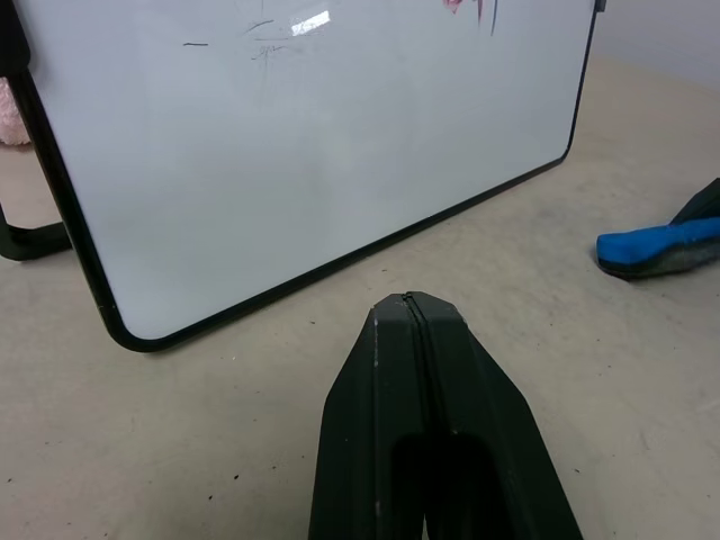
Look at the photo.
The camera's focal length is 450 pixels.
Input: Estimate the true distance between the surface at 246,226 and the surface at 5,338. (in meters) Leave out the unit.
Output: 0.091
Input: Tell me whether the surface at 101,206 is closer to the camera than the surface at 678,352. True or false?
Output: True
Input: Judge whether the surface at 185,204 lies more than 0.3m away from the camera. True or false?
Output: False
